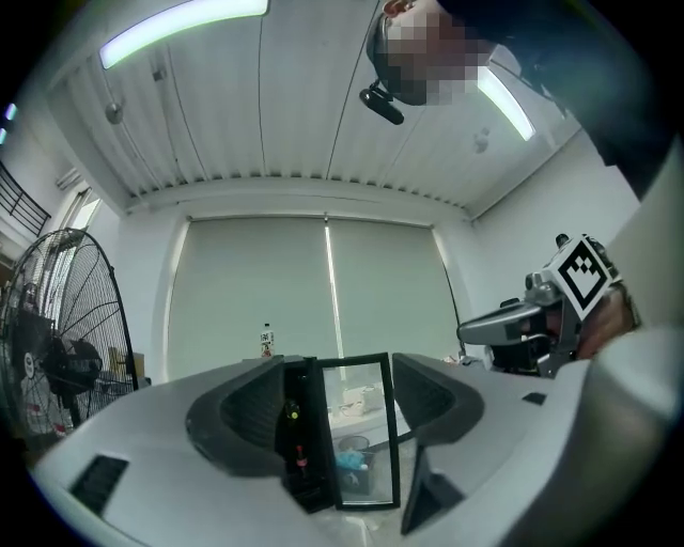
> For this image, determine the depth of the yellow cap located at (x=294, y=415). Report lengths in feet. Format: JSON
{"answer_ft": 2.7}
> Of the two, pixel (x=407, y=188) and pixel (x=343, y=287), which is closest to the camera? Format: JSON
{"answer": "pixel (x=343, y=287)"}
> Pixel (x=230, y=225) or pixel (x=405, y=236): which one is farther away from the camera? Format: JSON
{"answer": "pixel (x=405, y=236)"}
> Between the yellow cap located at (x=294, y=415) and pixel (x=230, y=225), what's the distance? Report lengths in feet. Format: JSON
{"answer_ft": 7.3}
> Checking: how far is pixel (x=227, y=185) from my camera right now? Report lengths in feet. Format: JSON
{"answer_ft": 5.6}
> Tell me the distance between pixel (x=227, y=185) and pixel (x=407, y=188). Report lengths in feet. Format: JSON
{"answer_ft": 8.8}
> Depth to pixel (x=315, y=163), please. Report lengths in feet. Format: JSON
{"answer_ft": 6.0}
> What's the camera's distance to pixel (x=217, y=193)? Report lengths in feet. Format: JSON
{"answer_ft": 5.5}
